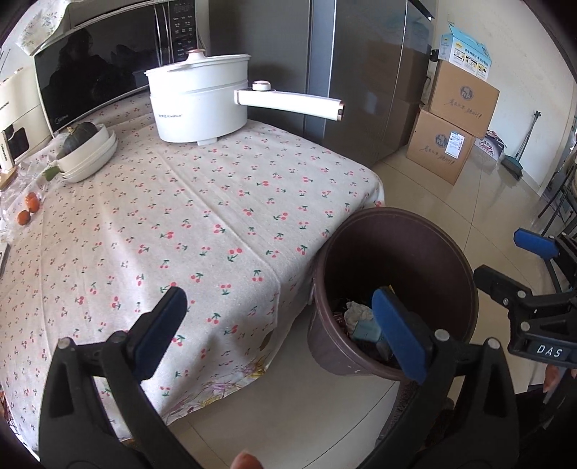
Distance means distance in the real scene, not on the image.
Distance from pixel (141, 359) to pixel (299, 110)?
40.2 centimetres
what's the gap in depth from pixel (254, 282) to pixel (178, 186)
11.0 centimetres
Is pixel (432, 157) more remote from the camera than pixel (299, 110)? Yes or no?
yes
